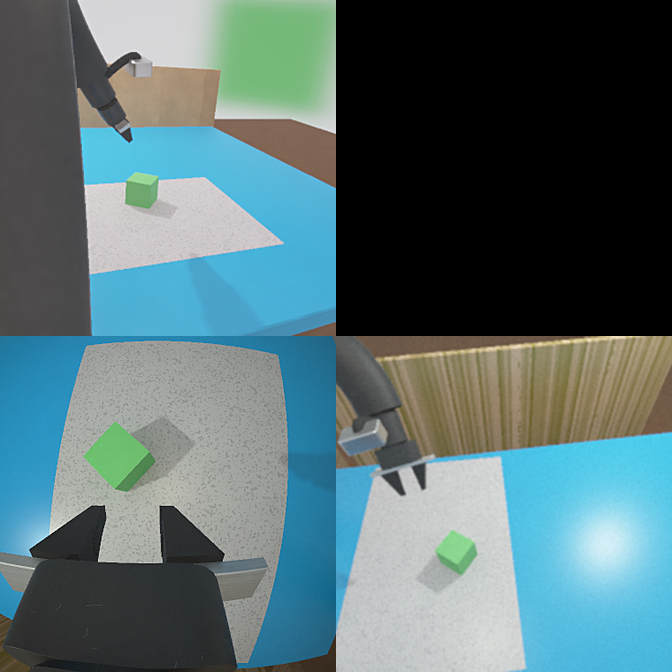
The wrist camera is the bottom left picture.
The lateral correction needed for the cube at <119, 458> is to the left.
The cube at <119, 458> lies at roughly 9 in from the camera.
